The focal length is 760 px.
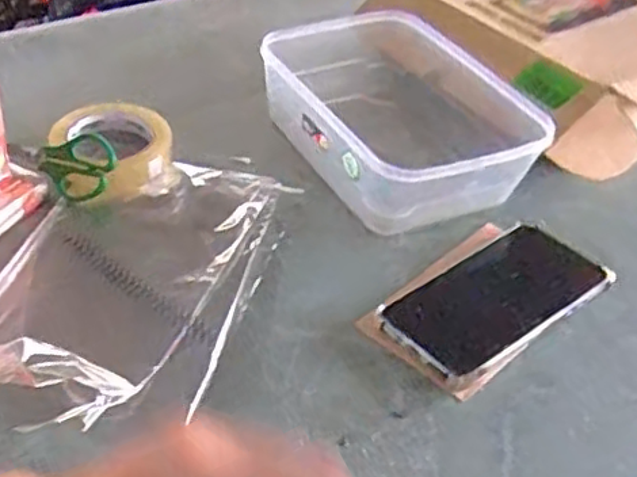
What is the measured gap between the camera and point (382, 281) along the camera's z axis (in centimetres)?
59.5

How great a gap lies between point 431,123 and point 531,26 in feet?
0.40

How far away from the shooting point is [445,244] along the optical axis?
0.64 metres

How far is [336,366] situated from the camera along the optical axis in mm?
527

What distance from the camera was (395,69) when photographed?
0.80m

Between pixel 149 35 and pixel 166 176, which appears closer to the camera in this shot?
pixel 166 176

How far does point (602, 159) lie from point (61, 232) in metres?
0.46

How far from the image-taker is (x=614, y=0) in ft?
2.83

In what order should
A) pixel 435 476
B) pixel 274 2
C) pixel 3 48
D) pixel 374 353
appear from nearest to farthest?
1. pixel 435 476
2. pixel 374 353
3. pixel 3 48
4. pixel 274 2

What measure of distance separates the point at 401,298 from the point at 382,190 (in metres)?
0.09

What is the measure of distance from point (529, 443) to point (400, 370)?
89 millimetres

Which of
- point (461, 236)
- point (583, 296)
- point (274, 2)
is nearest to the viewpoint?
point (583, 296)

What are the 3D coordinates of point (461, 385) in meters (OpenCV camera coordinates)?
(0.091, 0.098, 0.521)

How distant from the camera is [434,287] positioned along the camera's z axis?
579 millimetres

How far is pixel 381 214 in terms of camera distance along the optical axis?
619 mm

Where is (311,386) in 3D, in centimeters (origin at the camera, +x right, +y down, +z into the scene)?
(-0.5, 9.9, 50.9)

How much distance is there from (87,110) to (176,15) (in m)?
0.27

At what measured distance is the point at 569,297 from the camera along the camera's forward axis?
588 mm

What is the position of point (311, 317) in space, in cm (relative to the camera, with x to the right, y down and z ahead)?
(-0.6, 5.8, 55.5)

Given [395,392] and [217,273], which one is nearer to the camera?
[395,392]

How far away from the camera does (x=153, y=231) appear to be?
60.3 cm

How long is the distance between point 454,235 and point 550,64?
180 mm

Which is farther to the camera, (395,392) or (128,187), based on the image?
(128,187)
